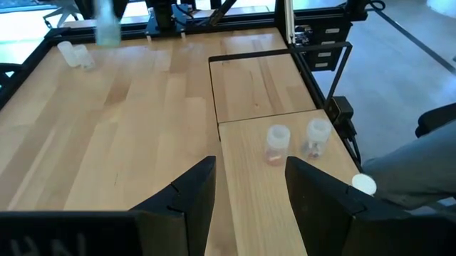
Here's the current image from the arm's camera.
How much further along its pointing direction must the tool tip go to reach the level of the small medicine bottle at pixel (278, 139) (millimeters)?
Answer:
197
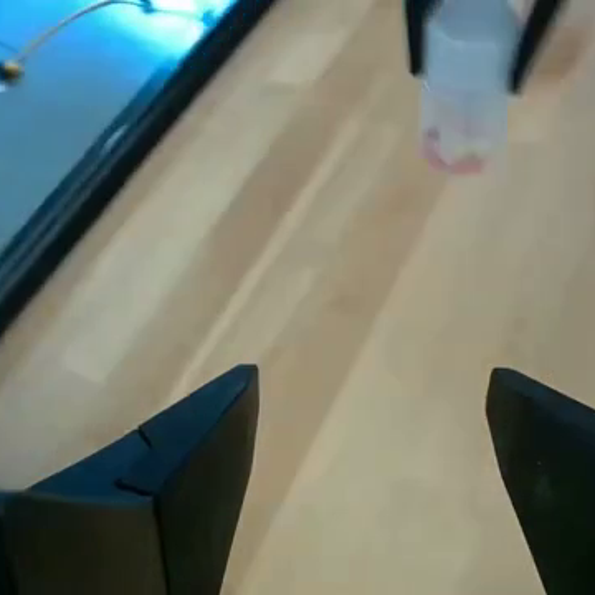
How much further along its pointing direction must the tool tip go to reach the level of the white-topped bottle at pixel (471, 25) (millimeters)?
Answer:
111
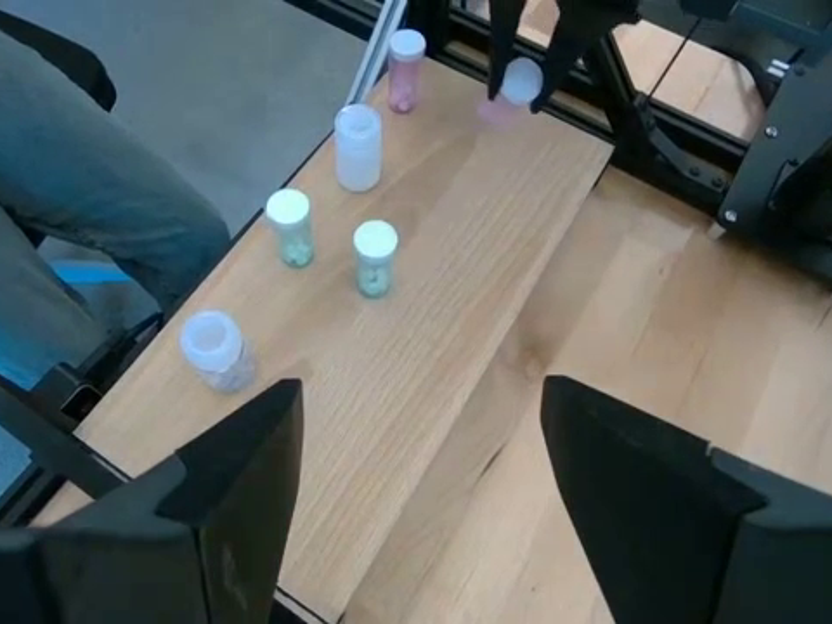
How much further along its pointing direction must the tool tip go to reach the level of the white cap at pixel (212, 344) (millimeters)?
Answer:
185
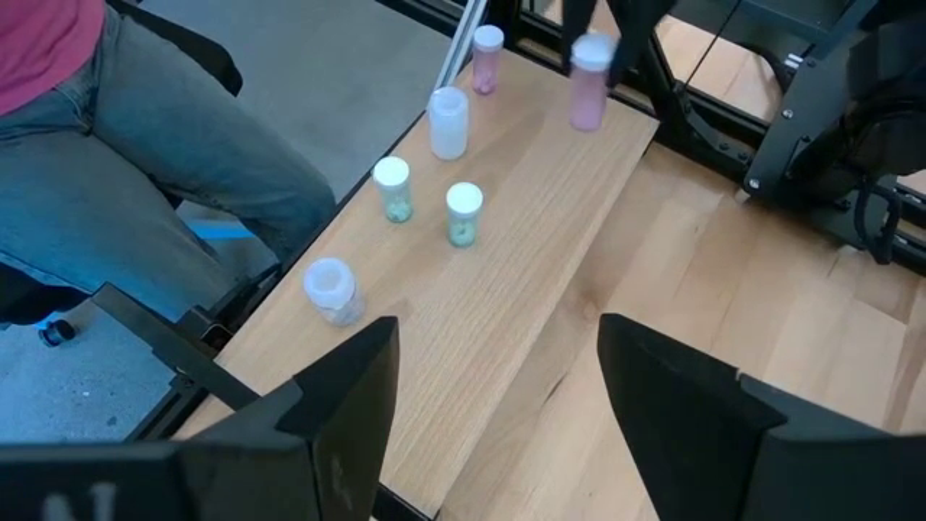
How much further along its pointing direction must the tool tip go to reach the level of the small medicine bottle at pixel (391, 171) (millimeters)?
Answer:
251
